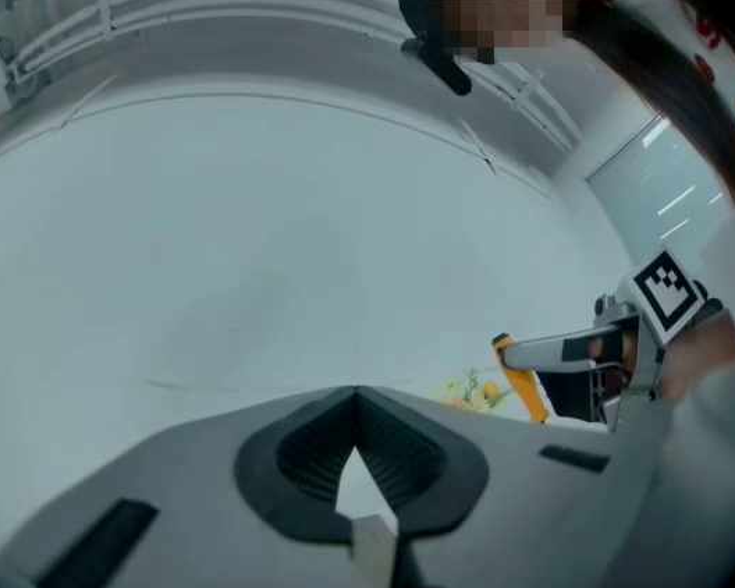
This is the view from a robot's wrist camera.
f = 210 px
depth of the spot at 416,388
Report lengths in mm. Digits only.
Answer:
398
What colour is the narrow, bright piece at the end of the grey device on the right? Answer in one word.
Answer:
Orange
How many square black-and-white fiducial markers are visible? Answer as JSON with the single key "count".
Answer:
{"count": 1}
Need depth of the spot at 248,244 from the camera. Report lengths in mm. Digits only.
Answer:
377
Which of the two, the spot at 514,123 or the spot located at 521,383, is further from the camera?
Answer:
spot at 514,123
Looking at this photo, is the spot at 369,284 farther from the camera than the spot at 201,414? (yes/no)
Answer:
Yes
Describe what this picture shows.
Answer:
A wide-angle view past a gripper's dark jaws shows a broad pale surface, with a person at the right handling a second gripper-like device near a yellow and green patterned patch.
